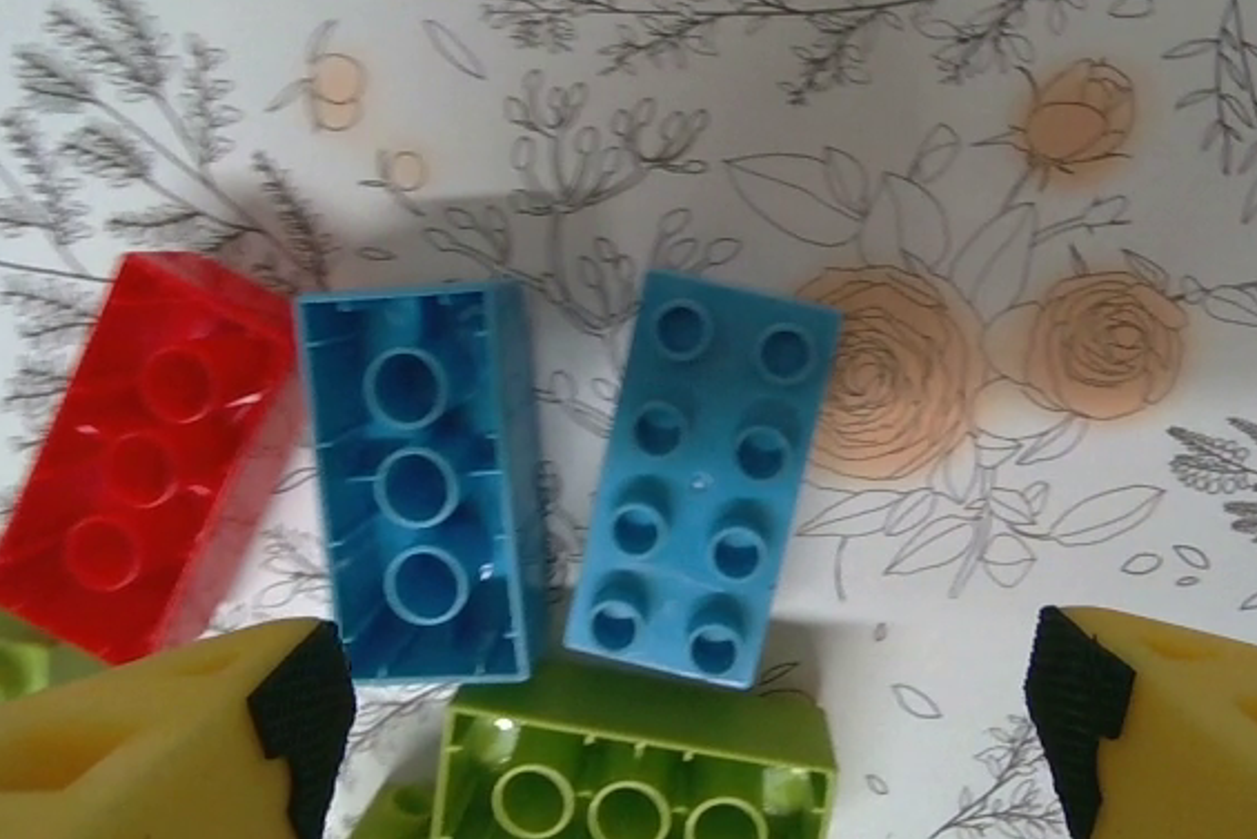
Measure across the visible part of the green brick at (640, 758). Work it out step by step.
Real size ≈ 6.4 cm
Edges: (439, 758), (833, 758)
Size in the image = 833 − 439 = 394 px
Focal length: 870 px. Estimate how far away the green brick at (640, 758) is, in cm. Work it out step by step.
Depth = focal length × real size ÷ size in the image = 870 × 6.4 ÷ 394 = 14.1 cm
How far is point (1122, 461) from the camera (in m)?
0.15
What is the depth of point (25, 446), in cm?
16.3
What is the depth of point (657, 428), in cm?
13.6
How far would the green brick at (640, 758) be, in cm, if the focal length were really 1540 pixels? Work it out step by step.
Depth = focal length × real size ÷ size in the image = 1540 × 6.4 ÷ 394 = 25.0 cm
